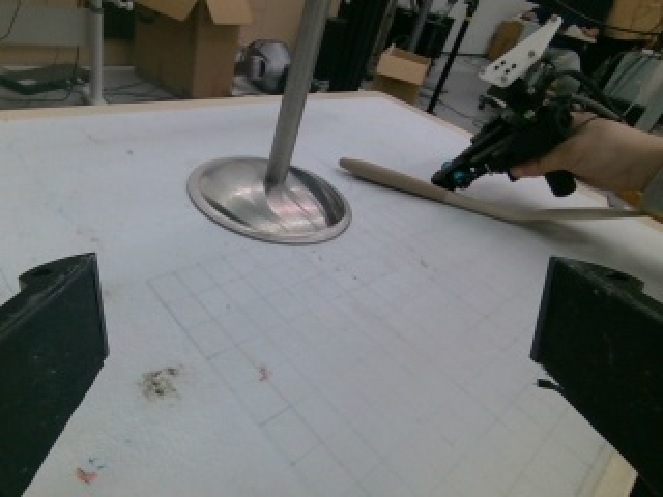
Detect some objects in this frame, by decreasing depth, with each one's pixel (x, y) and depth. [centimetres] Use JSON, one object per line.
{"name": "cardboard box", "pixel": [398, 73], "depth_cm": 255.7}
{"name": "cardboard box", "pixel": [189, 48], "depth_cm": 211.3}
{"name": "silver metal pole stand", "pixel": [94, 96], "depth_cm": 189.3}
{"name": "silver metal pole stand", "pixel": [272, 199], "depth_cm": 39.4}

